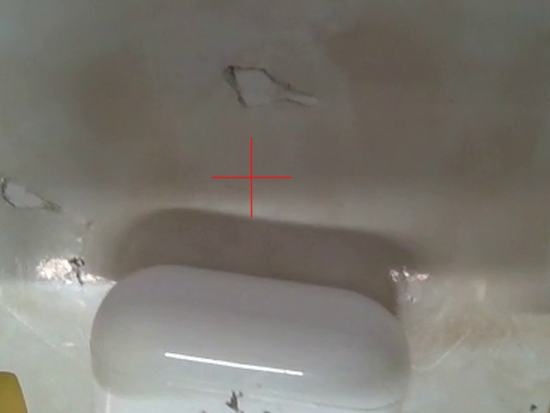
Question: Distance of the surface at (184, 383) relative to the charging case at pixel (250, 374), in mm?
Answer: 12 millimeters

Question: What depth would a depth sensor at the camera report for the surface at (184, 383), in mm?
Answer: 101 millimeters

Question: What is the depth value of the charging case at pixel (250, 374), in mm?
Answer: 99 millimeters

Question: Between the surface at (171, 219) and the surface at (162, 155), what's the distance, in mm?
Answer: 13 millimeters

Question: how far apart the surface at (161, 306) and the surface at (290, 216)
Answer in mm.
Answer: 29 millimeters

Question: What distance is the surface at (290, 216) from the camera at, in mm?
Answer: 105 millimeters

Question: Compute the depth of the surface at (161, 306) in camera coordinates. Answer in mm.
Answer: 102 millimeters

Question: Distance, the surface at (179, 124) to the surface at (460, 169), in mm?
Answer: 52 millimeters

